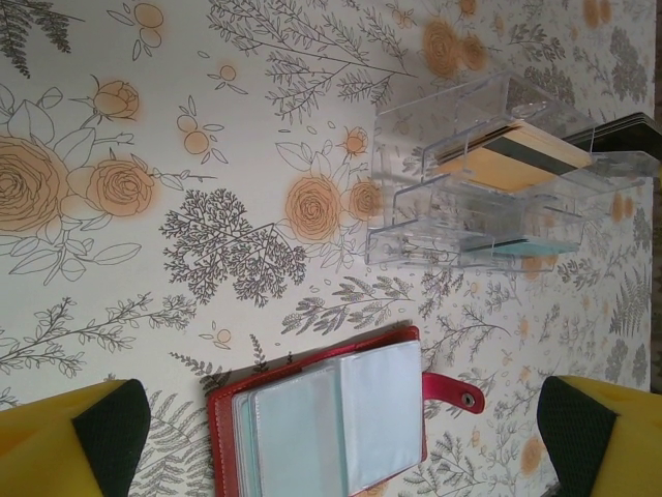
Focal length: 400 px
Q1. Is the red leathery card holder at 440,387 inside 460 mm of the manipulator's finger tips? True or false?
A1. True.

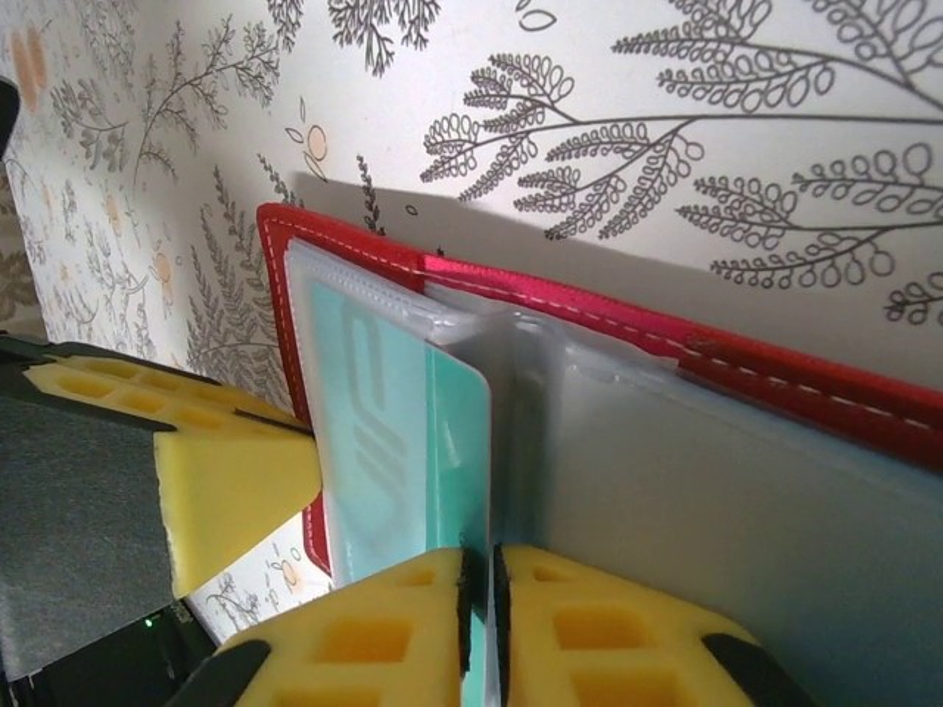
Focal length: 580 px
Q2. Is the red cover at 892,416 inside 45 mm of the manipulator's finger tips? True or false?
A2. False.

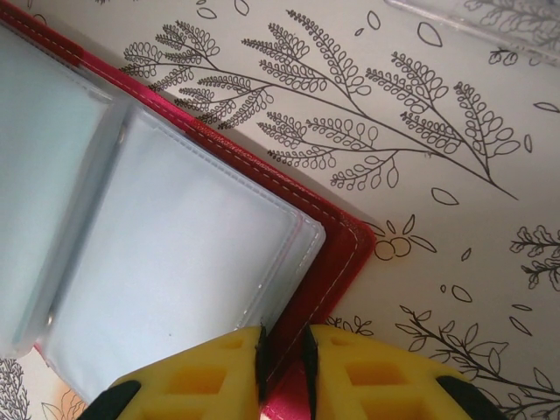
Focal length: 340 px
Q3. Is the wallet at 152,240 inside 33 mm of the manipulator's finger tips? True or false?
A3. False.

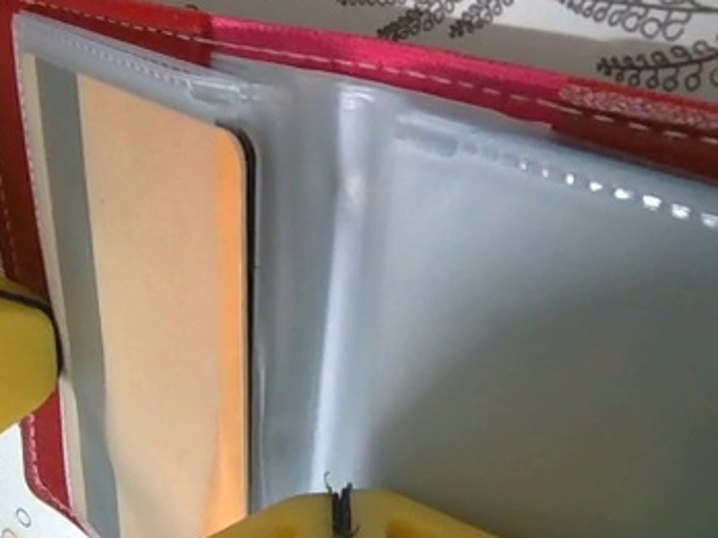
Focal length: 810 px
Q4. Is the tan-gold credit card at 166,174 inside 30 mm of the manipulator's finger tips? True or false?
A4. False.

